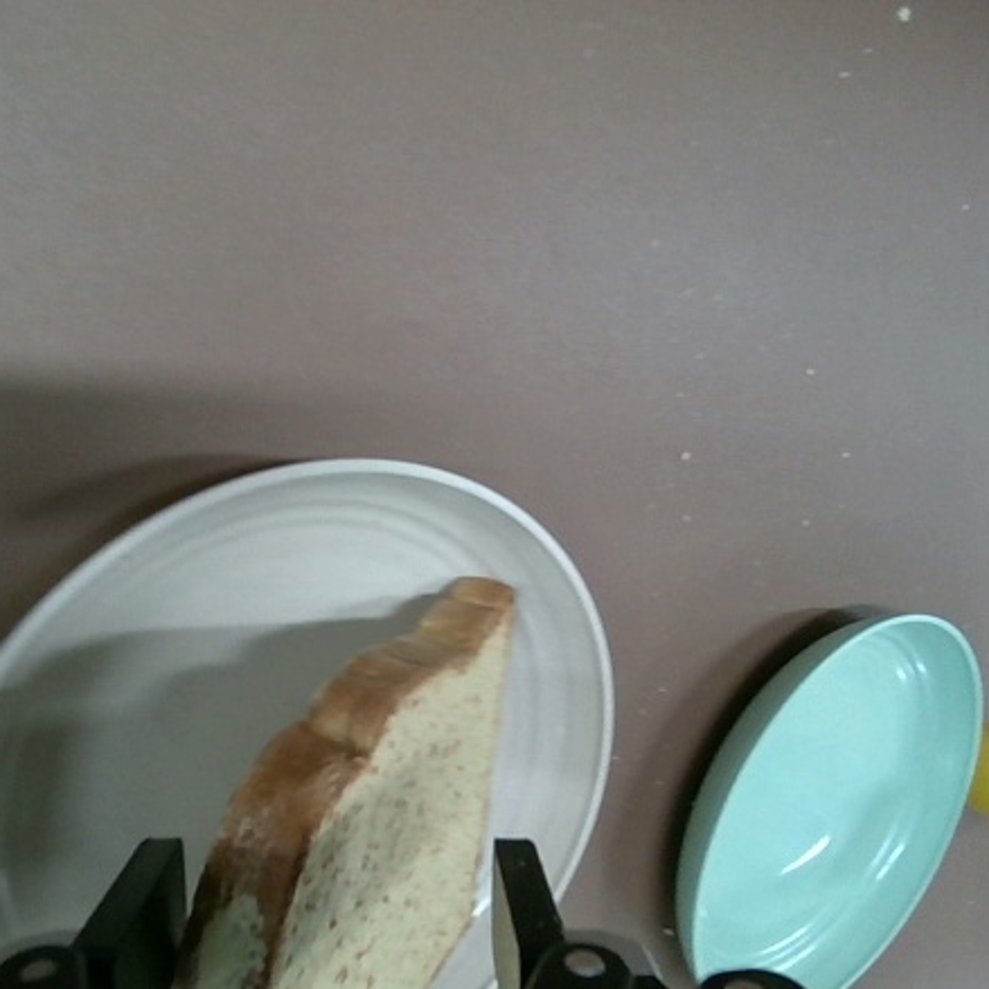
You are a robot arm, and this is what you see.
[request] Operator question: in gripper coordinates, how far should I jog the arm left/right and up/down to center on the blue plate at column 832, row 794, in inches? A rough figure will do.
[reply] 9 inches right, then 3 inches down.
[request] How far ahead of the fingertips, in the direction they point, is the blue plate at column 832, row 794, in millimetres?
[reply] 244 millimetres.
